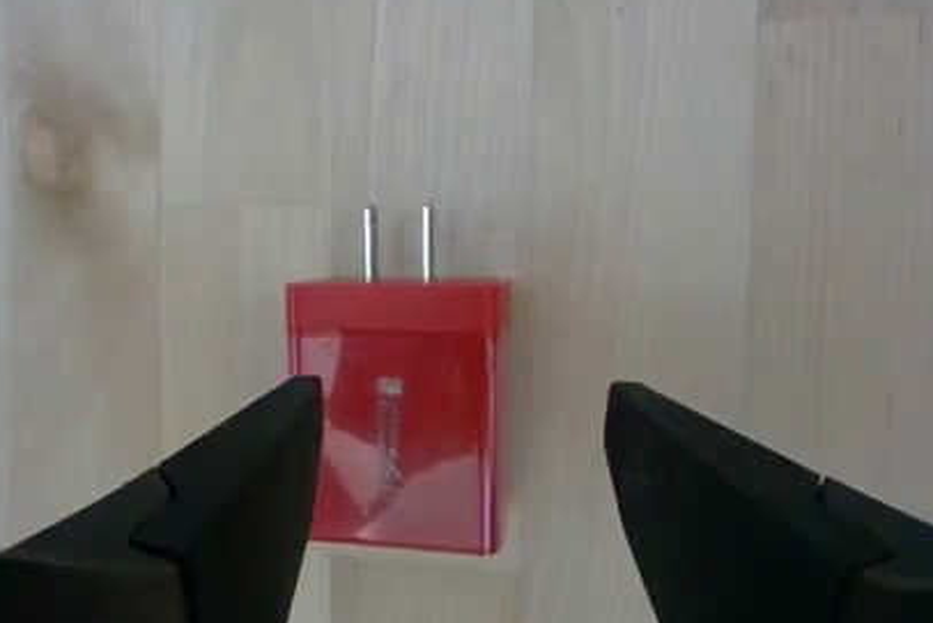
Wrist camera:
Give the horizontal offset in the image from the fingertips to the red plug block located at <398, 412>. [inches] 0.4 to the left
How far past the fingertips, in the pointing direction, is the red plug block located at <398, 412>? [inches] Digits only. 1.4
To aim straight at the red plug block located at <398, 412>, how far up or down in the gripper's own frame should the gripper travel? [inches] 0.8 down
